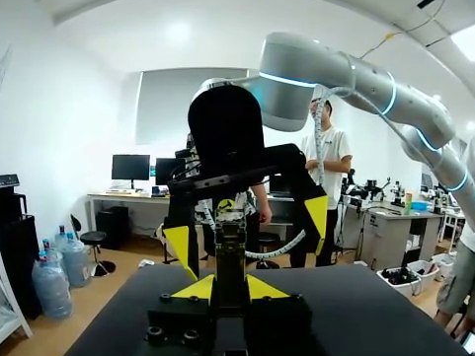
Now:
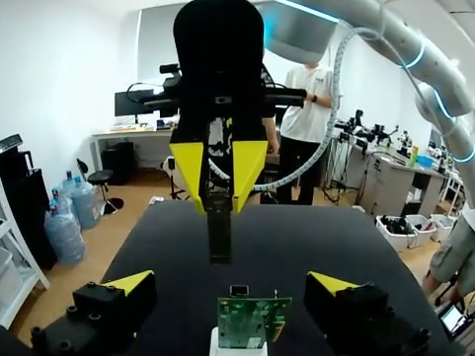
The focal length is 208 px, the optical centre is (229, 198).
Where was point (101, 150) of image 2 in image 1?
[96, 211]
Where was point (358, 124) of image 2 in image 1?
[351, 183]
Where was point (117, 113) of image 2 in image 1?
[113, 176]
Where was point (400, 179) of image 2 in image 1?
[397, 230]
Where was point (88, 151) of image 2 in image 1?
[83, 209]
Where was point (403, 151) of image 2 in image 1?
[397, 202]
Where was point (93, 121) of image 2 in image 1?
[89, 180]
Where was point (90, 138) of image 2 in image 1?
[86, 197]
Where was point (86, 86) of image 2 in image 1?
[86, 143]
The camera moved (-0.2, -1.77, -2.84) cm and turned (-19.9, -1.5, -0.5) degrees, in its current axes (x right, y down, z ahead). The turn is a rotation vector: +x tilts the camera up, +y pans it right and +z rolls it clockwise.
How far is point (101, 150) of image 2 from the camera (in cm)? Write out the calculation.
Same point in image 1: (96, 211)
Lens distortion: too large to triangulate
Estimated depth ~ 234.5 cm
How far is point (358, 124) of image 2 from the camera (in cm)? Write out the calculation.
Same point in image 1: (351, 183)
Lens distortion: too large to triangulate
Estimated depth ~ 178.4 cm
